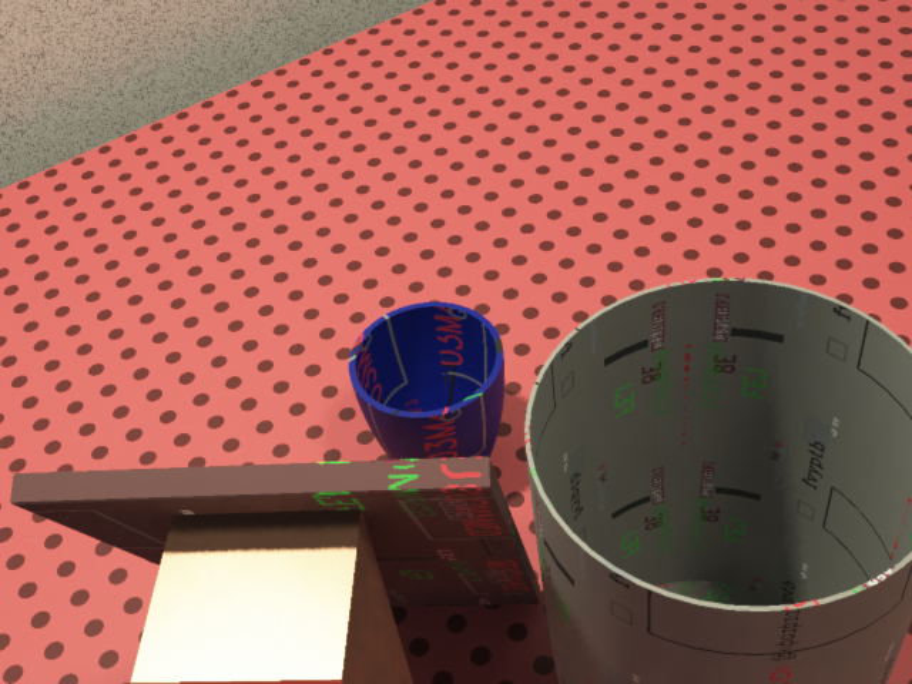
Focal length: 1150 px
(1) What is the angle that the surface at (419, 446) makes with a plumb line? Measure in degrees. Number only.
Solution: 6
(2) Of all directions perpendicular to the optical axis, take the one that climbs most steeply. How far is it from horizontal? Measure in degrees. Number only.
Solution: 44
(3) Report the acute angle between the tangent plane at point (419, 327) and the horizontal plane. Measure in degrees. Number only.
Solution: 87
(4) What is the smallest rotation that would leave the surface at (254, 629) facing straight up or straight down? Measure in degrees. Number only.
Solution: 0
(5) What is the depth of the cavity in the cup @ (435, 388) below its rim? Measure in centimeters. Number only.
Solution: 6.2
